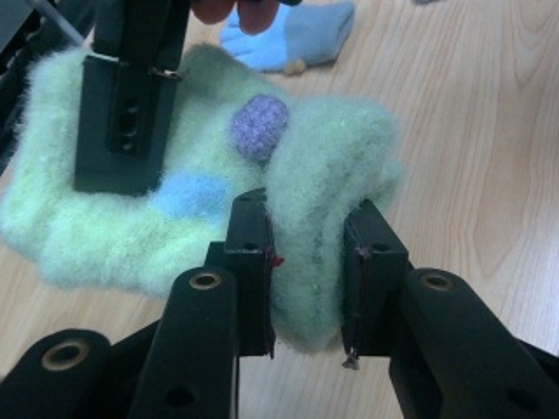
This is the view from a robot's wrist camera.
How far off is the fuzzy pale-green glove at (x=156, y=219) from whoever took this picture, in centimeters?
Answer:
9.3 centimetres.
Please determine how far apart the fuzzy pale-green glove at (x=156, y=219) and the spot at pixel (x=205, y=124) are. (in centimeters)
Answer:
2.7 centimetres.
Find the depth of the spot at pixel (x=287, y=178). (in centimeters)
Answer:
8.8 centimetres.
